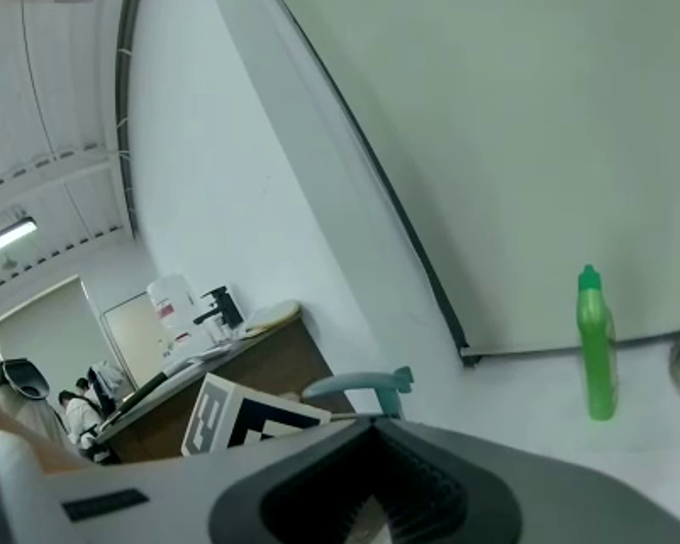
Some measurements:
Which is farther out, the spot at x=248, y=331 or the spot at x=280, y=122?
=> The spot at x=248, y=331
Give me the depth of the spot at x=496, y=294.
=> Around 47.7 cm
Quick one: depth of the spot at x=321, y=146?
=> Around 49.8 cm
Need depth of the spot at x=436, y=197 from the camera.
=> Around 49.1 cm
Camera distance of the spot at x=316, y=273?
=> Around 50.0 cm
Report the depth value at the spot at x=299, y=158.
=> Around 45.4 cm
